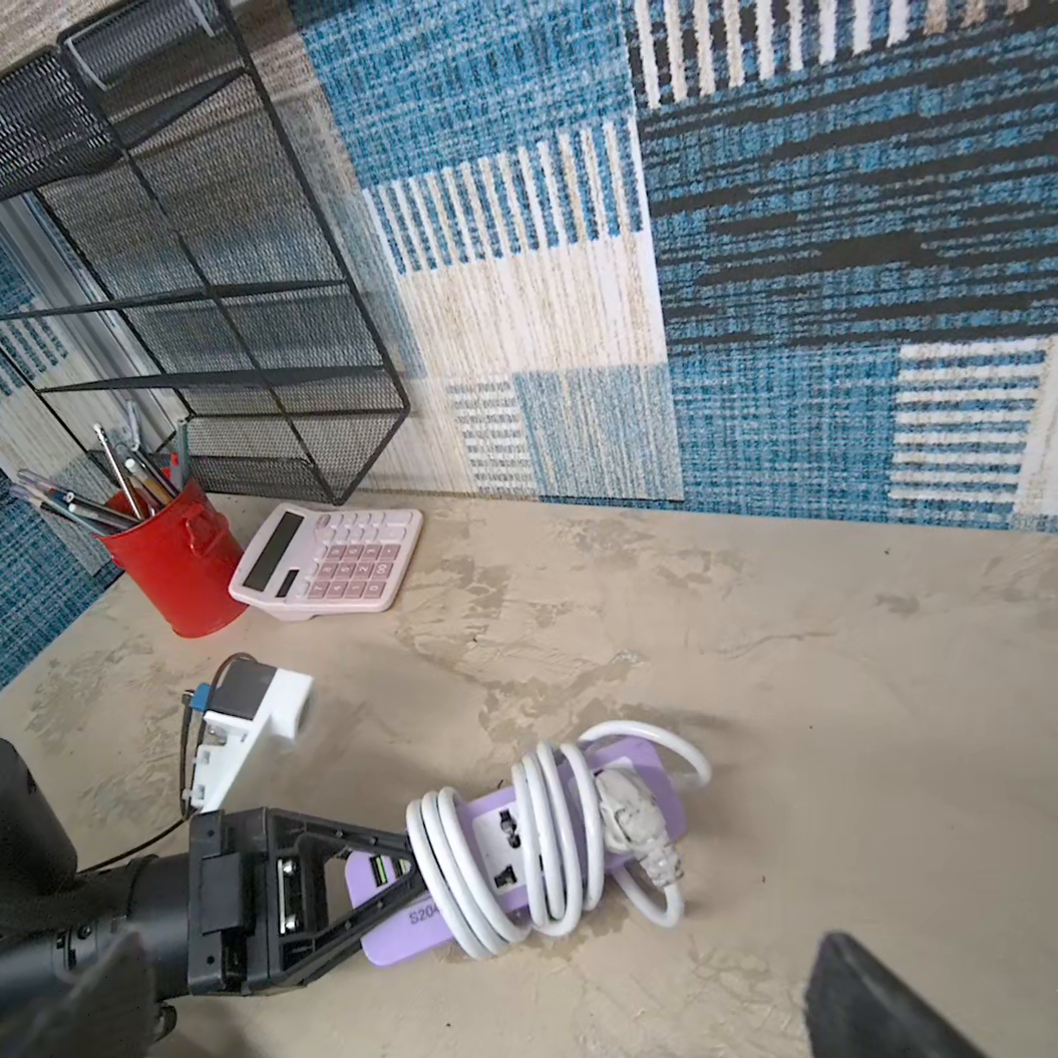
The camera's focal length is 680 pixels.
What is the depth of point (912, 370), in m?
0.408
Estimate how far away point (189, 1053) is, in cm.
35.6
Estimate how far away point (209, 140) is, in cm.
52.9
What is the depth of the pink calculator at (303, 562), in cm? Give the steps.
Physical size: about 15.1 cm
Edges: (241, 559), (405, 568)
Size in the image = sqrt((405 - 241)^2 + (568 - 559)^2) = 164 px
Distance = focal length * physical size / size in the image = 680 * 15.1 / 164 = 62.6 cm
